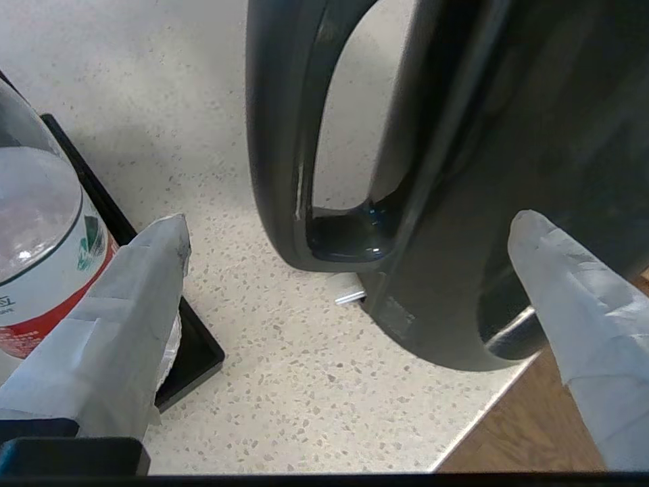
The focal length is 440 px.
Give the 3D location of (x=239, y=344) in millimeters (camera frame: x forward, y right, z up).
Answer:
(260, -51, -61)

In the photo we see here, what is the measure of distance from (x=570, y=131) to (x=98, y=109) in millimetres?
361

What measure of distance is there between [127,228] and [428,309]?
19.3 cm

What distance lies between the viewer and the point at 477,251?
0.568 ft

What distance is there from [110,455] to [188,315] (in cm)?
19.0

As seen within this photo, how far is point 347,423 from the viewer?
0.790ft

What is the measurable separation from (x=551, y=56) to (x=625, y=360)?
75 millimetres

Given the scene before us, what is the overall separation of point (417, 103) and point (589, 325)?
8.9cm

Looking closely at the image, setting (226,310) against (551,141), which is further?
(226,310)

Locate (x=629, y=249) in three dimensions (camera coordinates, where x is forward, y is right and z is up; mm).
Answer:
(150, 103, -2)

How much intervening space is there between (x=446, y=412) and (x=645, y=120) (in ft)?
0.61

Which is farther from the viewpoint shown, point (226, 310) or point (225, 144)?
point (225, 144)

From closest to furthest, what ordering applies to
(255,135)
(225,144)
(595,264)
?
(595,264) → (255,135) → (225,144)

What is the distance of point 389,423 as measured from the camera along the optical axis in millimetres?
242

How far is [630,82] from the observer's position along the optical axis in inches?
4.26

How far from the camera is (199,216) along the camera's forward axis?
0.31 m

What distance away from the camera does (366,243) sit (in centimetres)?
19.5

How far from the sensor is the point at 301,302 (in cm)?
27.8

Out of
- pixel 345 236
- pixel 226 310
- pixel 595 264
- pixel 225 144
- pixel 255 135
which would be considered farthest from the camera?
pixel 225 144

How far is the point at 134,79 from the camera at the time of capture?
0.39m

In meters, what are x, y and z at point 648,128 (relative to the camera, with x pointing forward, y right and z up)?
(0.115, 0.084, 0.030)

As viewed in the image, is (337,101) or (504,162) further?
(337,101)

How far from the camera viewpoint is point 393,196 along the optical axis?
183 millimetres
